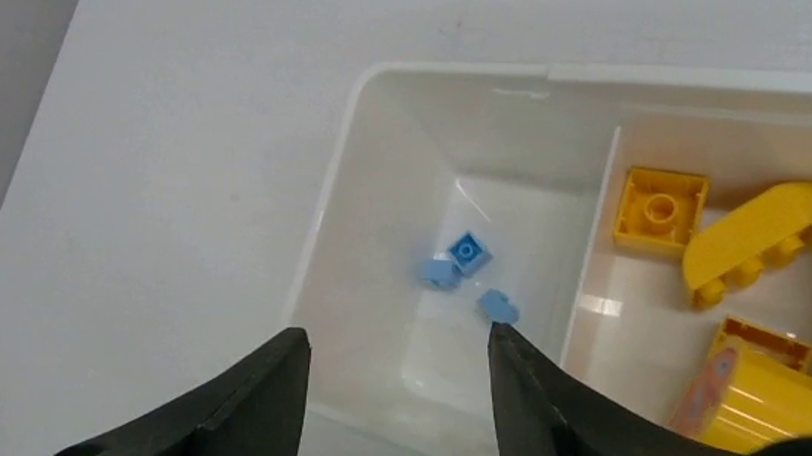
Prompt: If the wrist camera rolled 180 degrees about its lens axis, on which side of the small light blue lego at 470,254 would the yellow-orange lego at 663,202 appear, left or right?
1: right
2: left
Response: 2

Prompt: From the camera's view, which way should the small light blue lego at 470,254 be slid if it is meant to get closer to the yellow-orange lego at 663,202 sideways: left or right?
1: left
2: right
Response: 2

